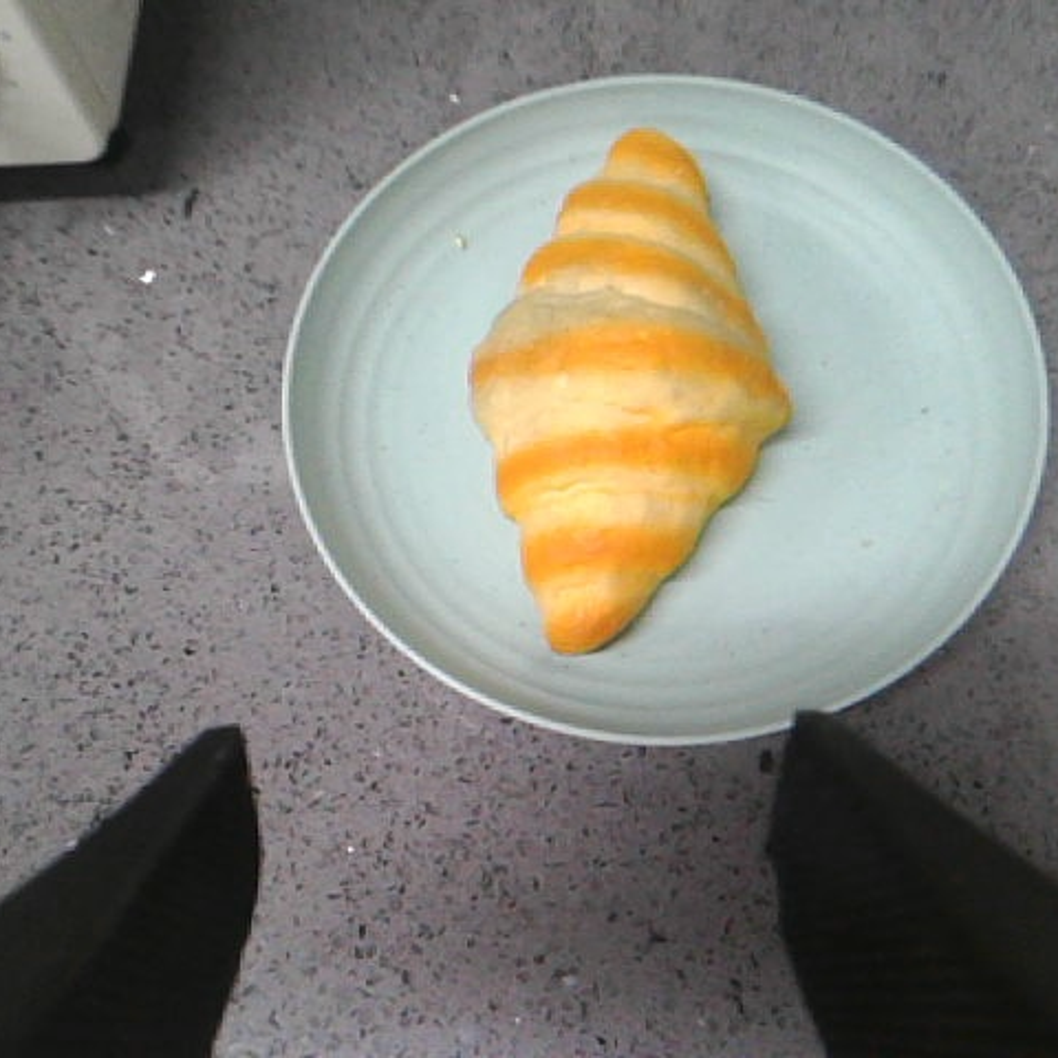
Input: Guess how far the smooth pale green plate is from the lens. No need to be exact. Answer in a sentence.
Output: Its depth is about 12in.
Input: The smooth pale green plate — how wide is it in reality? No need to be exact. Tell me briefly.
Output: The smooth pale green plate: about 8in.
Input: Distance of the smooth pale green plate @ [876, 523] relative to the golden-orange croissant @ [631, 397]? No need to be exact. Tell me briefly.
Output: Roughly 3in in a straight line.
